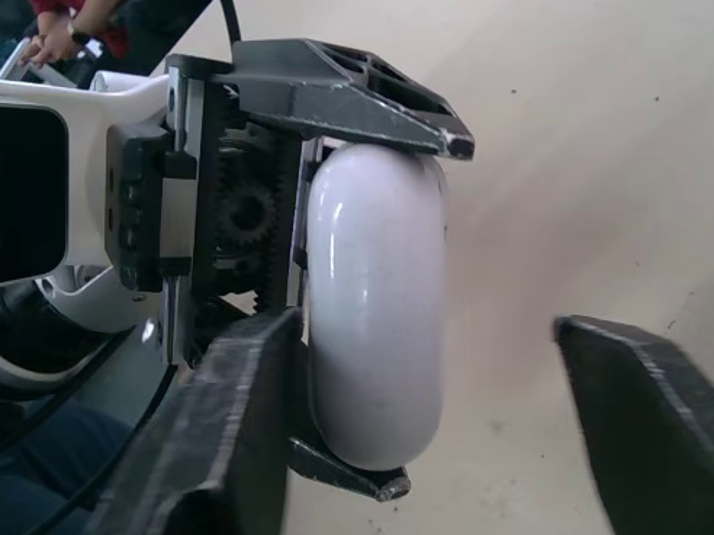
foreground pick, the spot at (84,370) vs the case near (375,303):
the case near (375,303)
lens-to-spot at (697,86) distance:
18.4 cm
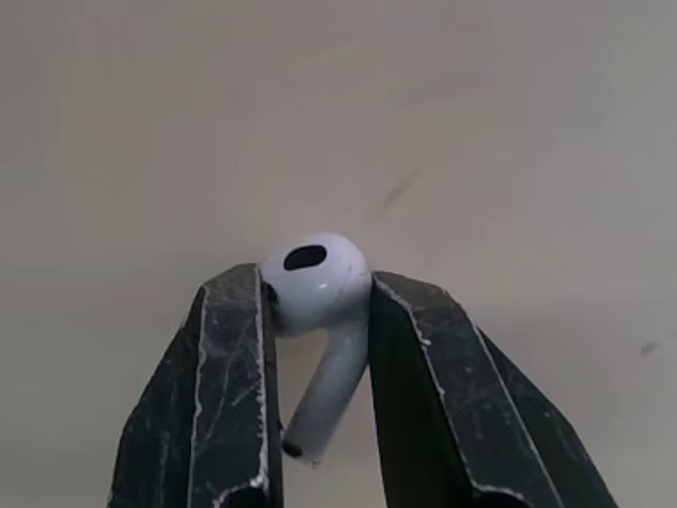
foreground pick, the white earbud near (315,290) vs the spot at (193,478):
the spot at (193,478)
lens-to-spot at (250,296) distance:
8.4 cm
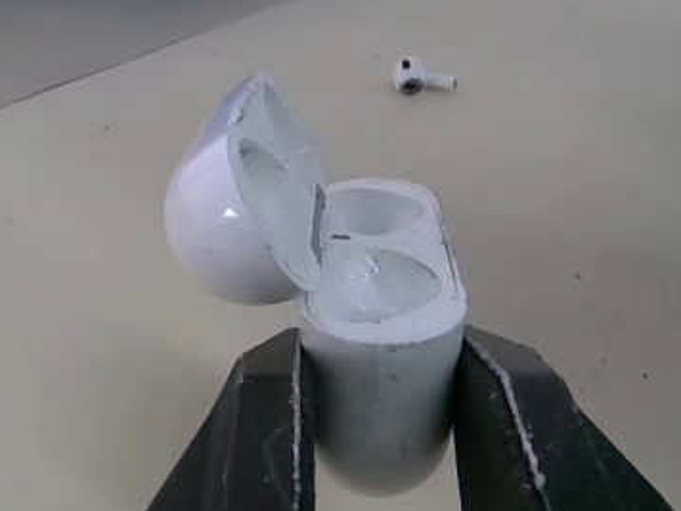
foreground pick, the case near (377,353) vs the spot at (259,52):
the case near (377,353)
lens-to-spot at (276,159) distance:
9.7 cm
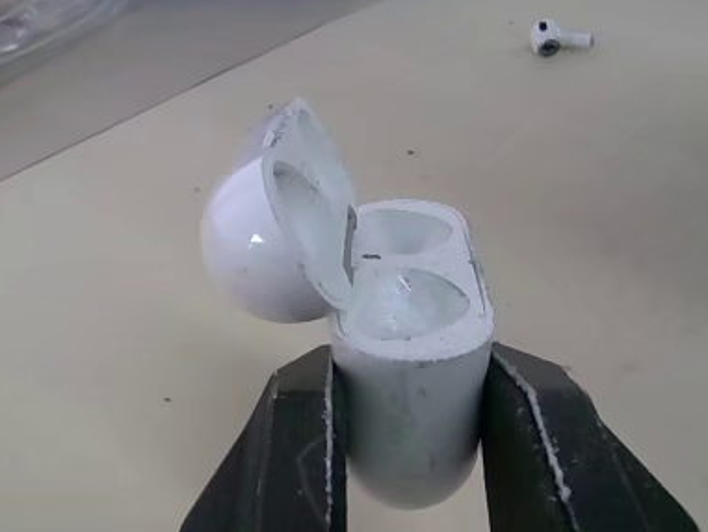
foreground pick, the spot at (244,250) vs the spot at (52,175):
the spot at (244,250)
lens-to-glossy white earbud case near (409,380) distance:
8.0 cm
